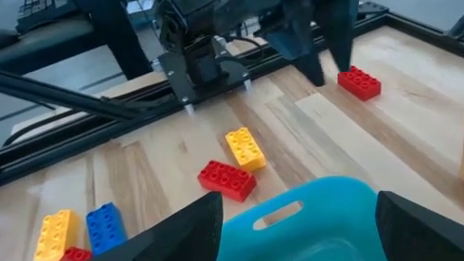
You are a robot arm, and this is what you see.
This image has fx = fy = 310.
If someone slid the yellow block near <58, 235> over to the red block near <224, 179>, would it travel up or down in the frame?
up
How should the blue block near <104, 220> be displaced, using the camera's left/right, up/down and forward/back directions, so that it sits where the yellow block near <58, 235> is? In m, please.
0.049 left, then 0.016 down, then 0.005 back
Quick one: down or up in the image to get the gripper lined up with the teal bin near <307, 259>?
down
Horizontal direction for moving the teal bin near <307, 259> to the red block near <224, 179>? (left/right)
left
